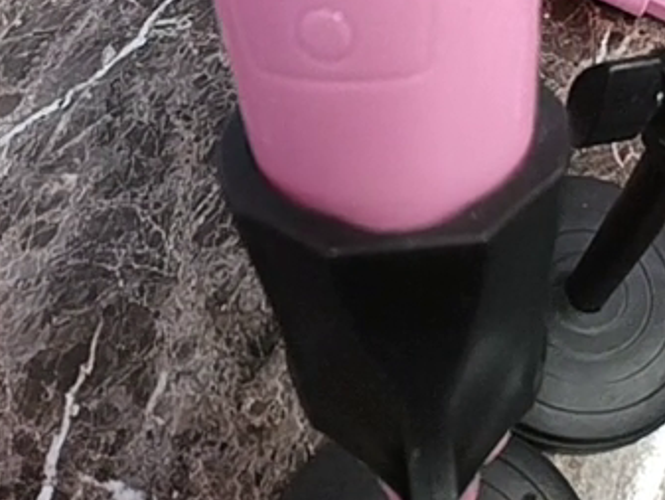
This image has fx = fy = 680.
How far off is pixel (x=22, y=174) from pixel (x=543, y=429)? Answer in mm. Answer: 252 mm
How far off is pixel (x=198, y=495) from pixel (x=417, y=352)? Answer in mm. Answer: 195 mm
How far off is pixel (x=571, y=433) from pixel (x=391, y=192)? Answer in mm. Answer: 191 mm
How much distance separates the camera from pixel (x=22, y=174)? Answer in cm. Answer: 30.0 cm
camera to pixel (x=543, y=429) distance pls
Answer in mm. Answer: 221 mm
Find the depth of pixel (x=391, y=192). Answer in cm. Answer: 5.8 cm
